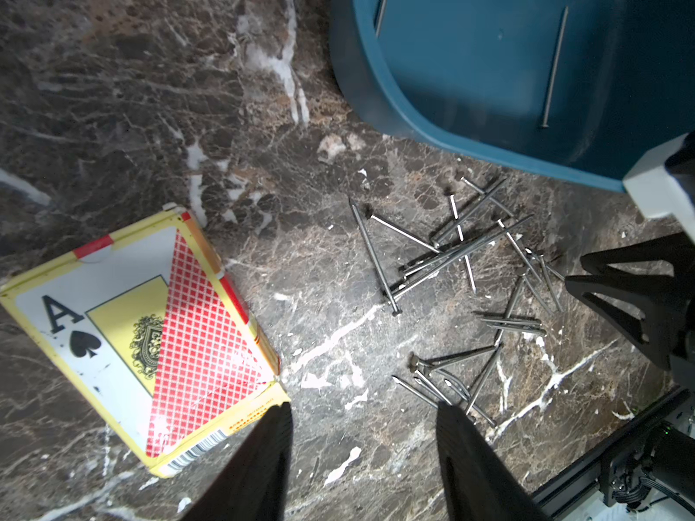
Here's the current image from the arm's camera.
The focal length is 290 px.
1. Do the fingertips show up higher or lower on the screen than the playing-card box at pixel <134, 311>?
Lower.
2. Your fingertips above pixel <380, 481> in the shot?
Yes.
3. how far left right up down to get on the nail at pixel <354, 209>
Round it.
0.01 m left; 0.03 m up.
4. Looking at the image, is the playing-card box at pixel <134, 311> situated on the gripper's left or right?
Left.
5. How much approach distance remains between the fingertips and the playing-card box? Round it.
0.04 m.
